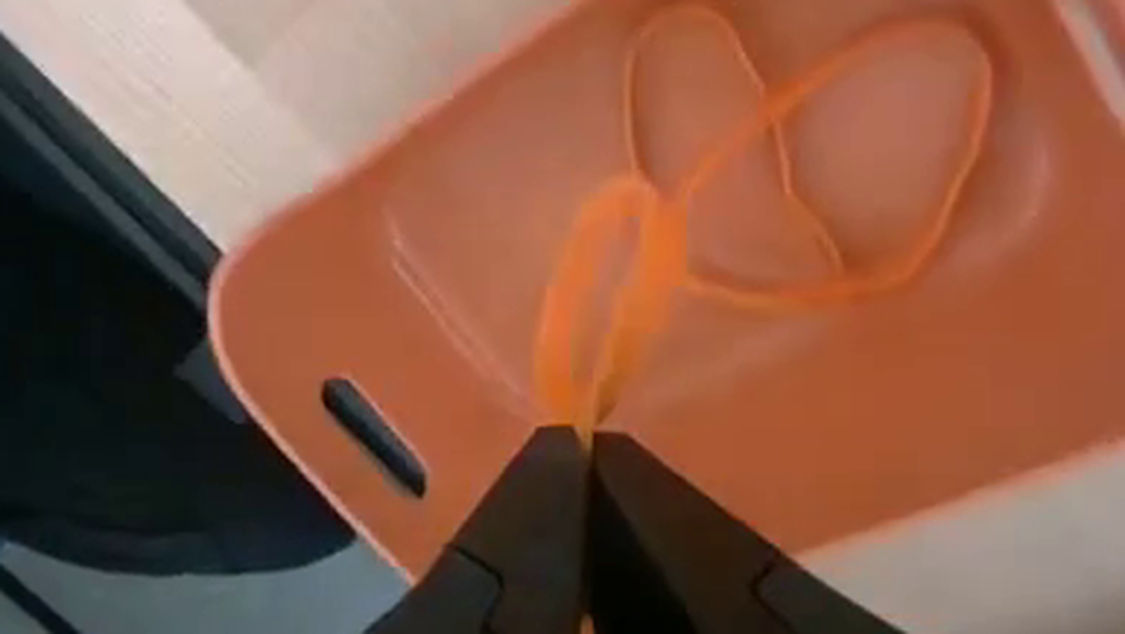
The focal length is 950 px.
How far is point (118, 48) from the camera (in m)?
0.22
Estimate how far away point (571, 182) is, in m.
0.20
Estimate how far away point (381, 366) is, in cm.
20.9
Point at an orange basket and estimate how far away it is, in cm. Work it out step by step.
Location: (845, 118)
Endpoints: (559, 18), (917, 509)
Size in the image = sqrt((917 - 559)**2 + (509 - 18)**2) = 608 px
Actual size ~ 11.1 cm
Distance from the camera = focal length * actual size / size in the image = 950 * 11.1 / 608 = 17.3 cm
